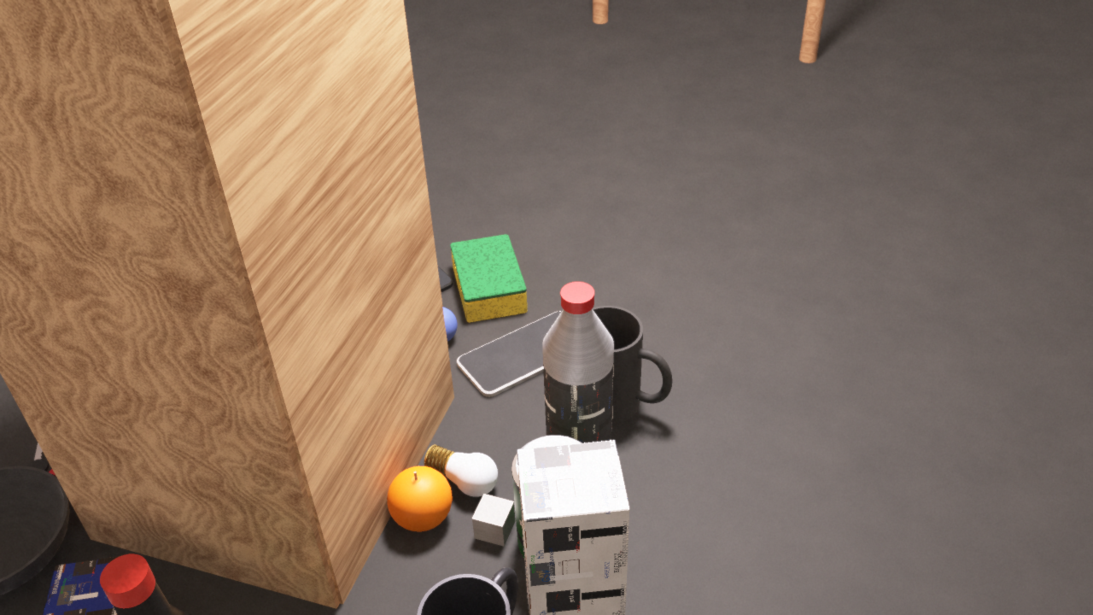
How far back from the lens is the cube located at (x=493, y=519)? Answer: The depth is 91.3 cm.
how far apart the box located at (x=574, y=529) and the bulb located at (x=464, y=470) Answer: About 26.4 cm.
Out of the box located at (x=574, y=529) and the spot at (x=184, y=546), which is closer in? Answer: That would be the box located at (x=574, y=529).
Could you estimate how far the spot at (x=275, y=567) is from the camera? Answer: Maybe 86.7 cm.
